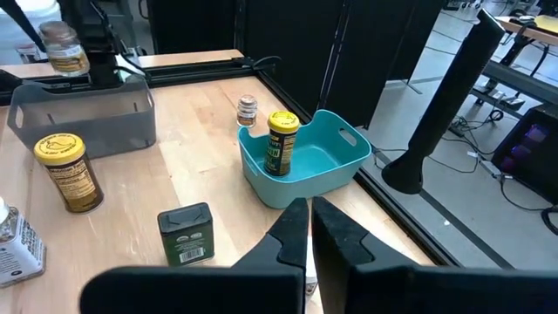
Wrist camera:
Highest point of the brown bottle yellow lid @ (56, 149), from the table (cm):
11
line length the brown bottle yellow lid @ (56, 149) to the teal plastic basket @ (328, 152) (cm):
43
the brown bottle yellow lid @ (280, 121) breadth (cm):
5
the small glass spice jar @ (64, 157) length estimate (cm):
11
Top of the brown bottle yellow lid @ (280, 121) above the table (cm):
11
